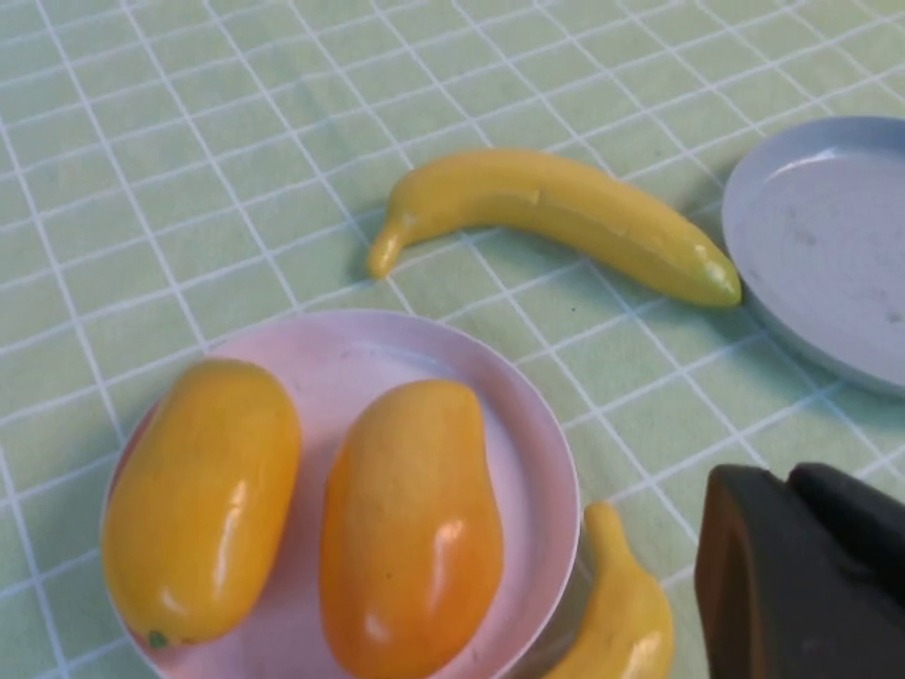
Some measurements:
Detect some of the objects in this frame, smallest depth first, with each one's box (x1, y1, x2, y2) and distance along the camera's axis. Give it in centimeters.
1. orange mango: [320, 379, 503, 679], 27.3 cm
2. orange mango: [100, 358, 301, 648], 28.1 cm
3. yellow banana: [543, 502, 675, 679], 29.1 cm
4. pink plate: [133, 310, 581, 679], 39.2 cm
5. yellow banana: [368, 149, 741, 307], 40.6 cm
6. gray plate: [723, 117, 905, 396], 45.8 cm

